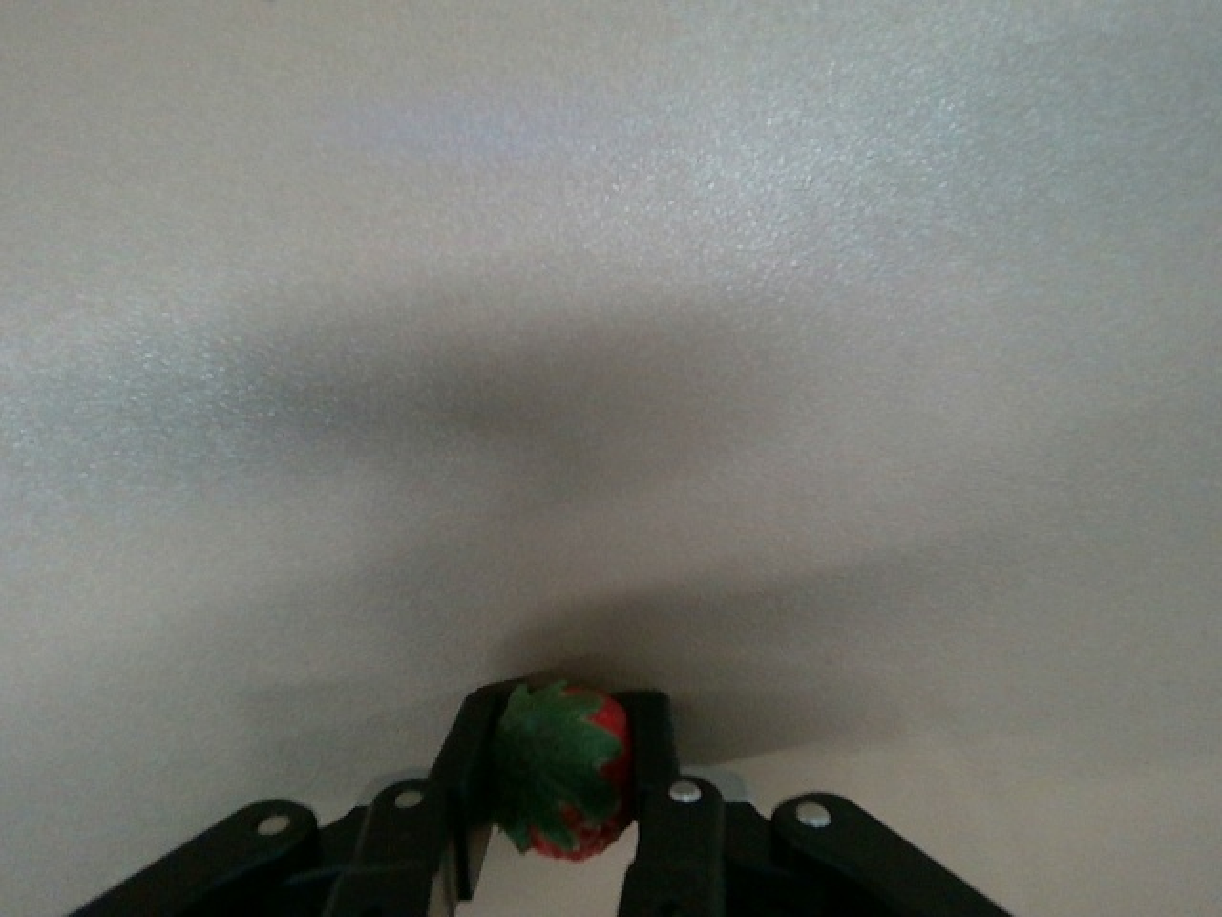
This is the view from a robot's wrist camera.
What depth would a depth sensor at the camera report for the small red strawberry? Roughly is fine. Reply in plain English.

Around 13 cm.

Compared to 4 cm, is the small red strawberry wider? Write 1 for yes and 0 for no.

0

